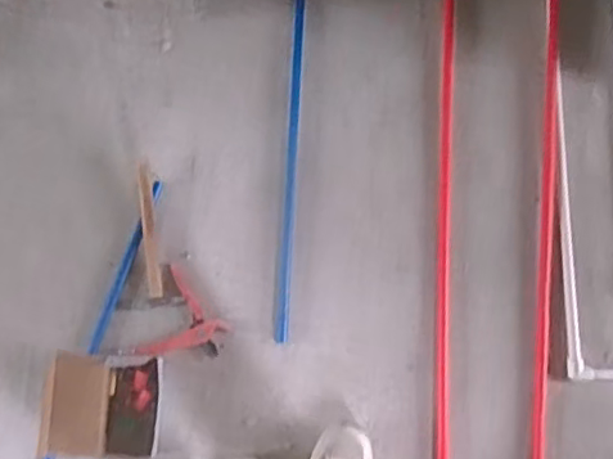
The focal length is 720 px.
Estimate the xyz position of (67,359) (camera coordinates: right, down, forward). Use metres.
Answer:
(-0.443, 0.240, 1.326)

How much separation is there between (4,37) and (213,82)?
0.470 m

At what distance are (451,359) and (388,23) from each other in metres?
0.708

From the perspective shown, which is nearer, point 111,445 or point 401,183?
point 111,445

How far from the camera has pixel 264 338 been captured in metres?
1.425

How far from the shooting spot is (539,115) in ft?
5.075

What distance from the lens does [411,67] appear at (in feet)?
5.006

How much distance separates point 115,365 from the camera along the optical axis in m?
1.352

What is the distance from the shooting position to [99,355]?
1.371 metres

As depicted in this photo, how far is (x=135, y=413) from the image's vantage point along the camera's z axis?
1.357 metres

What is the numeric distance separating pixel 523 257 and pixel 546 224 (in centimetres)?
8.8

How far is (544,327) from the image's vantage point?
1448 mm

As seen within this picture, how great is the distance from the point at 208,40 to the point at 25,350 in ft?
2.471

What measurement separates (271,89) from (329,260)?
0.392 metres

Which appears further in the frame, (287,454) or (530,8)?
(530,8)

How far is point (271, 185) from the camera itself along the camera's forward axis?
4.879 feet

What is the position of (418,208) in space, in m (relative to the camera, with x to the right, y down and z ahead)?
(0.229, -0.043, 1.495)

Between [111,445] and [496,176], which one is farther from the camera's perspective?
[496,176]

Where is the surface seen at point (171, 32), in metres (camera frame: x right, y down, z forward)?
(-0.297, -0.433, 1.549)

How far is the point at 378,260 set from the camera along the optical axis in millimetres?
1475

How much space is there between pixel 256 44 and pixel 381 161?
1.222ft
